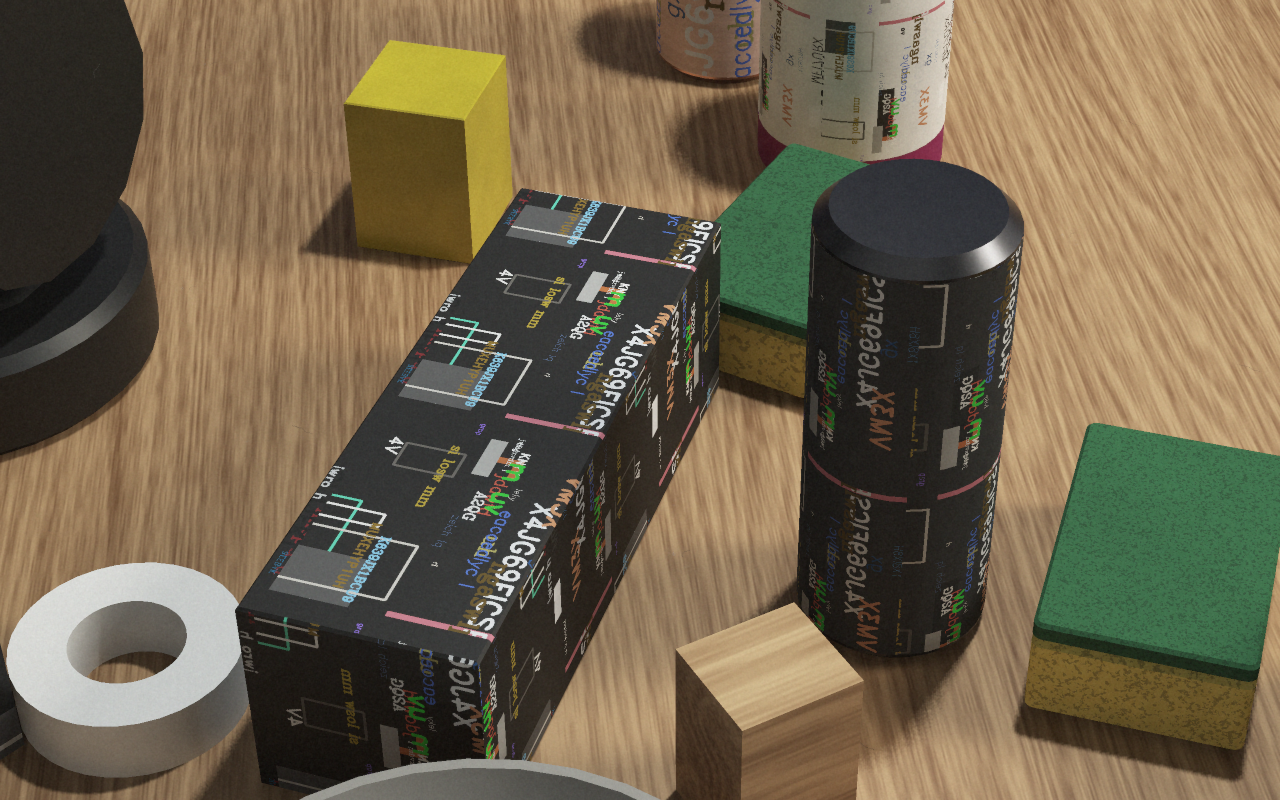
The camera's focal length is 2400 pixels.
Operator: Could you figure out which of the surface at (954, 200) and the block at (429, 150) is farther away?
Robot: block at (429, 150)
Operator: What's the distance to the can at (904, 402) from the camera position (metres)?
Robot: 0.605
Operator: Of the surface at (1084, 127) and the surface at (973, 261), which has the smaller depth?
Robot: surface at (973, 261)
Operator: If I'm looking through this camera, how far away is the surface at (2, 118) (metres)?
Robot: 0.684
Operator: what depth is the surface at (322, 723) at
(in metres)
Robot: 0.606
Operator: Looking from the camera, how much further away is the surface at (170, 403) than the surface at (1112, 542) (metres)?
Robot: 0.105
